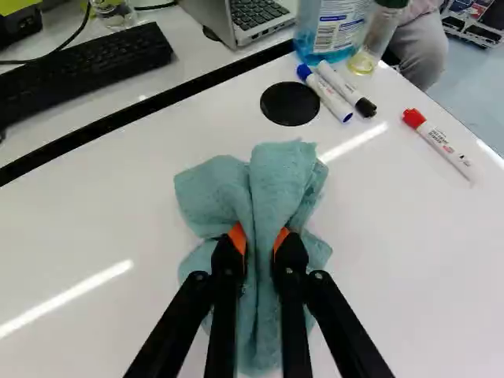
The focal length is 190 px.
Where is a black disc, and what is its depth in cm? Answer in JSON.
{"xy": [289, 104], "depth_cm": 28.2}
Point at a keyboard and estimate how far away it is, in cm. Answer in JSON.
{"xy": [249, 13], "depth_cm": 33.7}
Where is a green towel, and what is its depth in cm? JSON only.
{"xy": [270, 193], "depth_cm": 13.4}
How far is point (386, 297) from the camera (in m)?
0.186
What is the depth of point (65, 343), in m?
0.174
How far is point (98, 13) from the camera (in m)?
0.328
